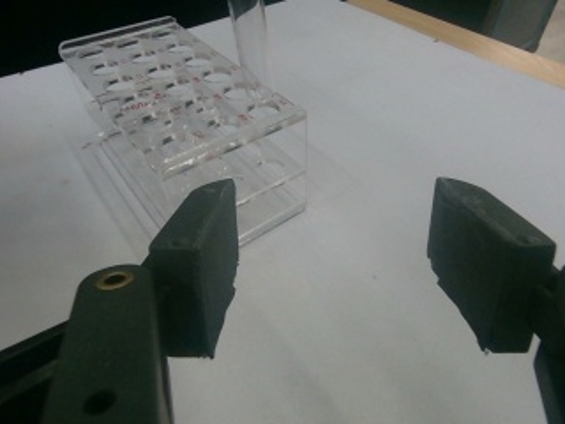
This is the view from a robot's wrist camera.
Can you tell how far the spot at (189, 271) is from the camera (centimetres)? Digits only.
7.5

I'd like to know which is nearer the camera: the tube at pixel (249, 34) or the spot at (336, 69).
tube at pixel (249, 34)

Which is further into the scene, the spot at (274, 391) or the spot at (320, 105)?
spot at (320, 105)

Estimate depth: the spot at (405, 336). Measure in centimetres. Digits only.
18.3

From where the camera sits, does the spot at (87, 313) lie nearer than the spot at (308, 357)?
yes

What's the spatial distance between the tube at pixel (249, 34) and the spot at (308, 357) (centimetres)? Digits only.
14.9

